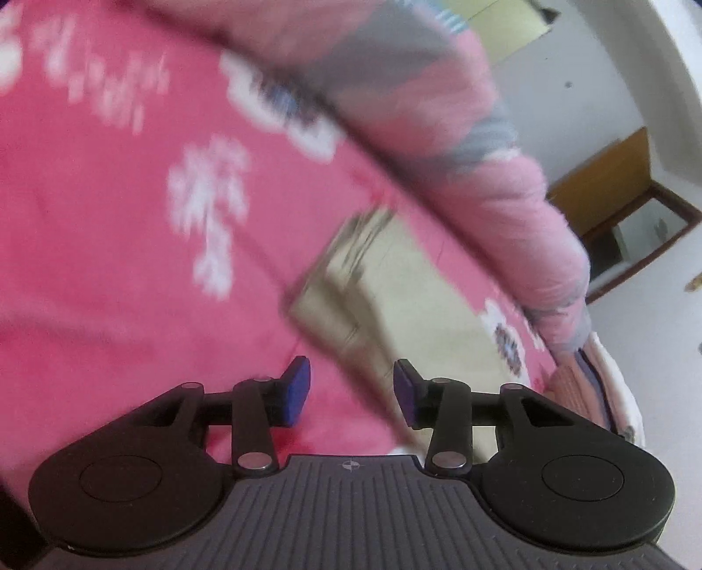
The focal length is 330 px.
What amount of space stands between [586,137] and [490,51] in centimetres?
112.2

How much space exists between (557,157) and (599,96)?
0.69 m

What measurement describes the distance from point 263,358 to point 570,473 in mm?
177

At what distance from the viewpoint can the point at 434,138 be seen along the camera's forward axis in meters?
0.50

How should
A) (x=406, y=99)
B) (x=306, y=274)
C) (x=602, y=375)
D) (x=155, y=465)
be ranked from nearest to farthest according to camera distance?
(x=155, y=465) → (x=306, y=274) → (x=406, y=99) → (x=602, y=375)

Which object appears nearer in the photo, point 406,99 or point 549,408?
point 549,408

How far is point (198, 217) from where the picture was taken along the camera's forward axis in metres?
0.21

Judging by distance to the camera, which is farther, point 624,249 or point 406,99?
point 624,249

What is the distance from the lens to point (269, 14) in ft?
1.02

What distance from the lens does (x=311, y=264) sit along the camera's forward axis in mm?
284

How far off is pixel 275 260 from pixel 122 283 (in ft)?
0.41

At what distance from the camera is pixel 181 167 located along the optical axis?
0.21m

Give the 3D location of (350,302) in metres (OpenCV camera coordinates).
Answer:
(-0.001, 0.009, 0.194)

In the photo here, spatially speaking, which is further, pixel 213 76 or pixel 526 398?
pixel 213 76

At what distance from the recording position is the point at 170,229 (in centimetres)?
18.3

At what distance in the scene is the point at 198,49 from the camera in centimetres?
31.8

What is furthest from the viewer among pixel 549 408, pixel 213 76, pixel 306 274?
pixel 213 76

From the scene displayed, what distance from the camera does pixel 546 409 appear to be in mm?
74

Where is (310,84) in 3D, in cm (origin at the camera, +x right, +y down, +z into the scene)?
(-6.6, -31.7, 44.0)

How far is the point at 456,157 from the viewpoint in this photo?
1.711 ft

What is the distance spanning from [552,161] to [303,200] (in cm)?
258.3

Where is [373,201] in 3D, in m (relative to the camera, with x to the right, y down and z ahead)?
(0.031, -0.128, 0.476)

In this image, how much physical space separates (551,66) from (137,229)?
2708 millimetres
